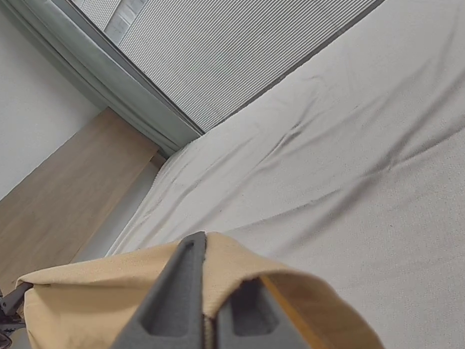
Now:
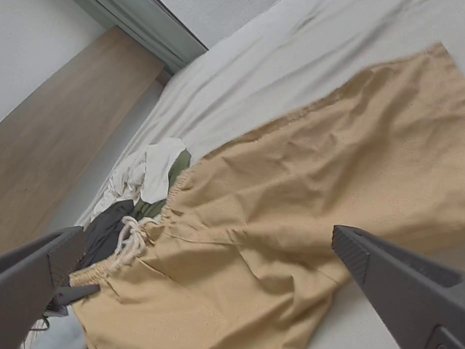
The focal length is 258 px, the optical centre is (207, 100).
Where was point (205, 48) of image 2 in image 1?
[200, 131]
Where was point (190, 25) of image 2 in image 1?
[184, 105]
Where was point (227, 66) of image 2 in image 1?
[213, 171]
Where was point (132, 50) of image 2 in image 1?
[125, 134]
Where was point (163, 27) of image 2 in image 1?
[155, 111]
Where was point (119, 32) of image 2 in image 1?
[112, 114]
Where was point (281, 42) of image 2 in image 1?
[265, 161]
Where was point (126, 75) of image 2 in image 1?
[118, 161]
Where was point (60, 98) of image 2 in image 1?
[50, 187]
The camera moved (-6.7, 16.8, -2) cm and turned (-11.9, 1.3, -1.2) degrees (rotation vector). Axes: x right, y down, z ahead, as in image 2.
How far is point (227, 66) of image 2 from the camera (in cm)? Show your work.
Match in image 1: (213, 171)
Lens distortion: small
With the camera's turn undone = (213, 171) rotated by (11.9, -1.3, 1.2) degrees = (206, 116)
Shift in y = 116 - 66 = 50 px
Pixels from centre = 116 - 100 = 16 px
Depth = (focal length · move down - pixels from centre · move ahead) / shift = (258 · 16.8 - 16 · (-2)) / 50 = (4334.4 - (-32)) / 50 = 4366.4 / 50 = 87.3 cm
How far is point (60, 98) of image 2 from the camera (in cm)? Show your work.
Match in image 1: (50, 187)
Lens distortion: too large to triangulate
Depth by eye ≈ 106.7 cm
